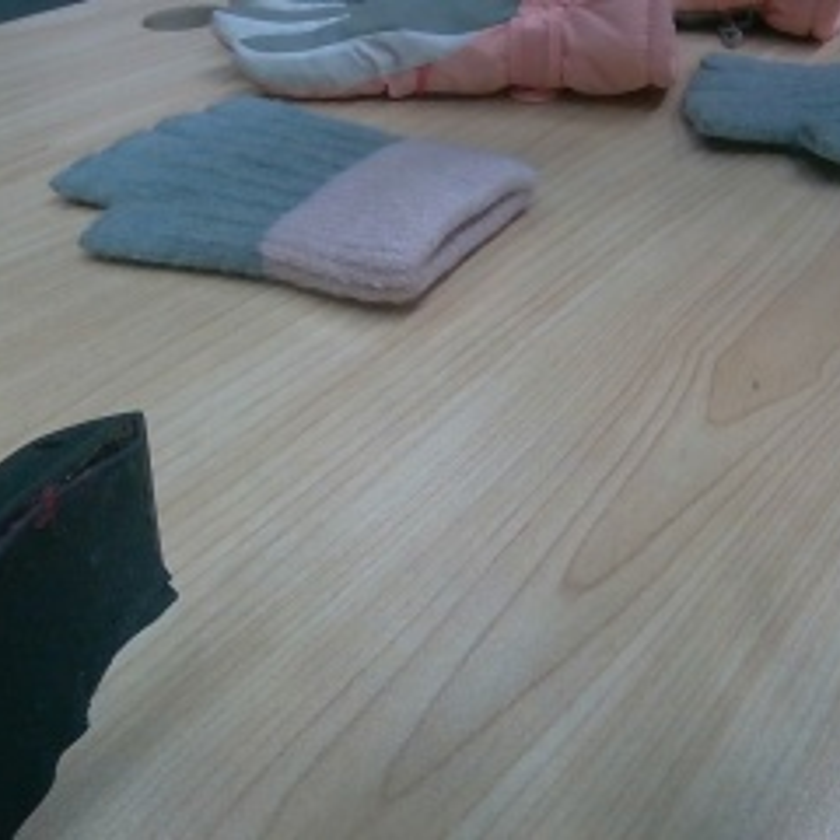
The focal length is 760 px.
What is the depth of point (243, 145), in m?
0.27
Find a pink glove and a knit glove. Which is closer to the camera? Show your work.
Pink glove: at (320, 47), depth ≈ 31.3 cm
Knit glove: at (267, 190), depth ≈ 24.7 cm
Depths: 24.7 < 31.3
Closer: knit glove
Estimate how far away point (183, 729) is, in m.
0.13
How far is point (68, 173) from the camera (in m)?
0.27
